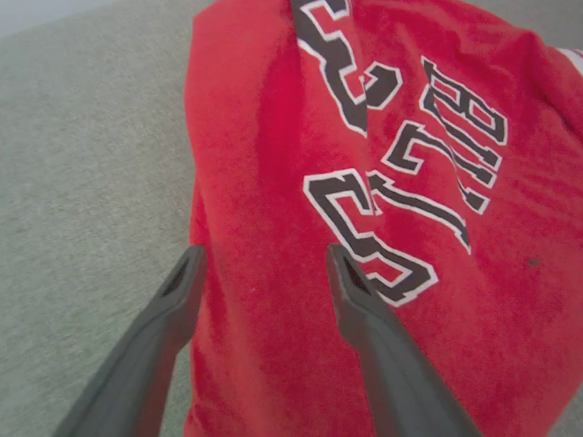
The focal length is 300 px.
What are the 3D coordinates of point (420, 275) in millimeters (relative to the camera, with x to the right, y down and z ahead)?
(53, 24, 130)

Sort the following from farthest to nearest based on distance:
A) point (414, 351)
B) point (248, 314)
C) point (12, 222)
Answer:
point (12, 222)
point (248, 314)
point (414, 351)

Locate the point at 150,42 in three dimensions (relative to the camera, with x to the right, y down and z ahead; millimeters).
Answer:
(-93, -117, 193)

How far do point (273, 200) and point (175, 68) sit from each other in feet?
0.400

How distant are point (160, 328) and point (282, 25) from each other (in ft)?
0.479

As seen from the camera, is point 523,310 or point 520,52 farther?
point 520,52

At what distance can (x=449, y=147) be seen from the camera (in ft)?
0.534

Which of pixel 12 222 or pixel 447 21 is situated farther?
pixel 447 21

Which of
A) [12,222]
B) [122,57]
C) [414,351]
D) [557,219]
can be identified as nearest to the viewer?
[414,351]

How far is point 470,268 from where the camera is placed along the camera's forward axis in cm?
13.7

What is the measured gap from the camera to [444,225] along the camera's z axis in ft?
0.454

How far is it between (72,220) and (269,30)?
0.426 ft

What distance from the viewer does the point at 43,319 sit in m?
0.117

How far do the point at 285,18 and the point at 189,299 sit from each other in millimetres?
142

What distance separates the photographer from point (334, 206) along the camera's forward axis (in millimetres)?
130

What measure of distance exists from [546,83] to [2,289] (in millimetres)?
307

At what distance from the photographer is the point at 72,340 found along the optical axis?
0.381ft

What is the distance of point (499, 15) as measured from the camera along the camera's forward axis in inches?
9.67

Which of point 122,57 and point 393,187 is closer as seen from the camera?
point 393,187

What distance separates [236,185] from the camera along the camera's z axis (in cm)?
12.2

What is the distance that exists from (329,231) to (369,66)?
0.115 metres

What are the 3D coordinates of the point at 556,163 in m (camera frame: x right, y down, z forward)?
(0.150, -0.031, 0.173)

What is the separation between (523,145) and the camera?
0.585 ft
